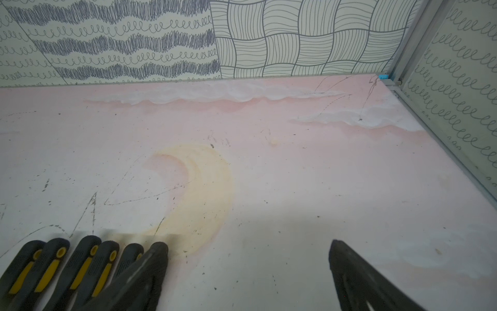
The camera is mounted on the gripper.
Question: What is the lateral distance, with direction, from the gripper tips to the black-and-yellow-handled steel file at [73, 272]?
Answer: 15.3 centimetres to the left

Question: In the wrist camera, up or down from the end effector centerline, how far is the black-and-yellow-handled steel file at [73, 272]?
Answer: 6.9 centimetres down

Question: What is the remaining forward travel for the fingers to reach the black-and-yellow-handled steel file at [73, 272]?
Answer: 2.9 centimetres

